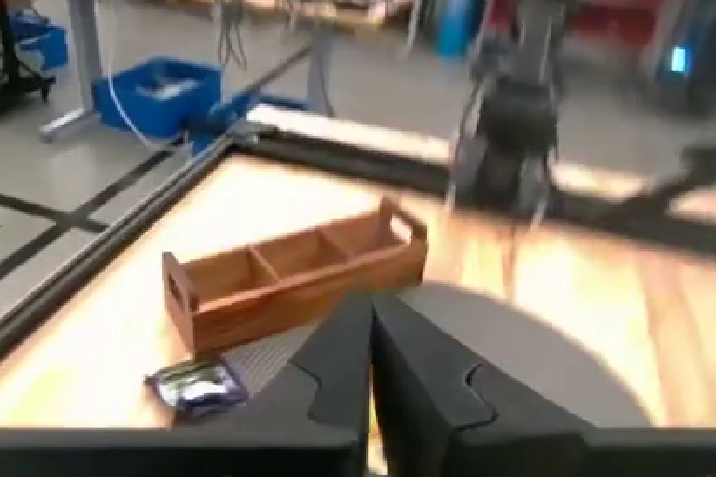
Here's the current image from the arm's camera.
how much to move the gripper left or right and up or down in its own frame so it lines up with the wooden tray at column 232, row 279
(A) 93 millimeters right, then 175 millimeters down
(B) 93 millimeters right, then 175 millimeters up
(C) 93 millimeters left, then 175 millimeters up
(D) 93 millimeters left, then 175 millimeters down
D
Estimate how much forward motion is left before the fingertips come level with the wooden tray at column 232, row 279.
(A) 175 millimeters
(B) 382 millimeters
B
